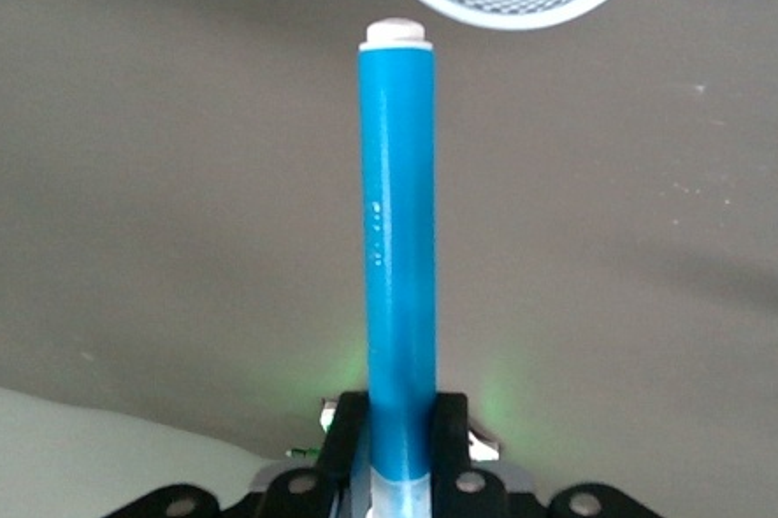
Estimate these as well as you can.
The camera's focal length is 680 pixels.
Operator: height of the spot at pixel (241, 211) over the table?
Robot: 0.0 centimeters
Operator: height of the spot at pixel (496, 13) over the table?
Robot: 10.0 centimeters
